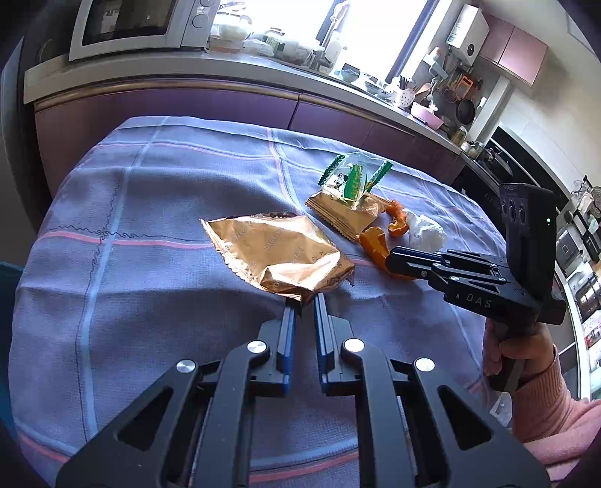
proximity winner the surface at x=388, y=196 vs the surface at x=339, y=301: surface at x=339, y=301
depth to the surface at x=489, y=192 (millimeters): 1179
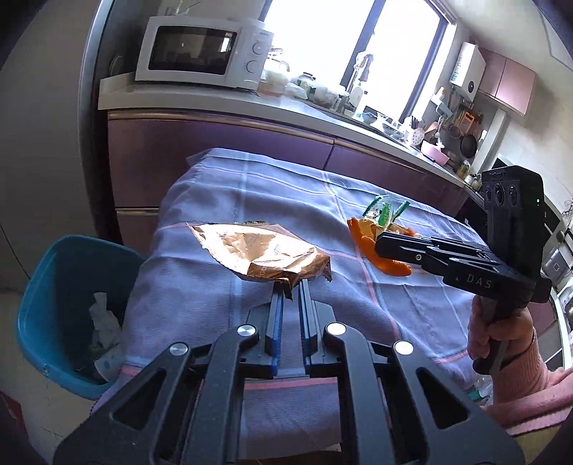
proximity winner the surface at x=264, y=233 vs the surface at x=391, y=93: surface at x=264, y=233
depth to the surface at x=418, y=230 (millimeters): 437
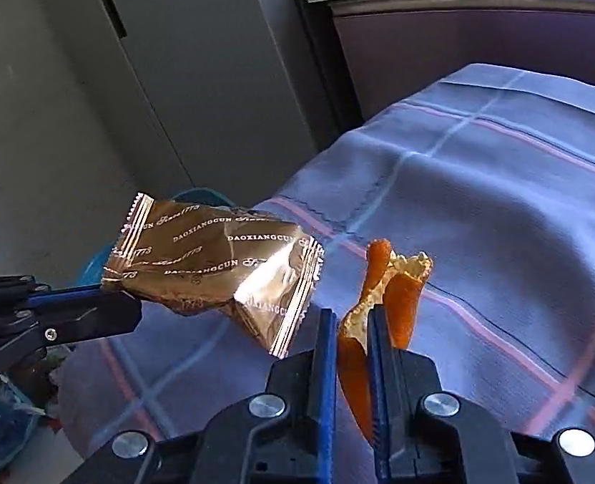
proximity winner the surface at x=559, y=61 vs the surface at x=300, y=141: surface at x=559, y=61
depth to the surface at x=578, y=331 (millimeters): 165
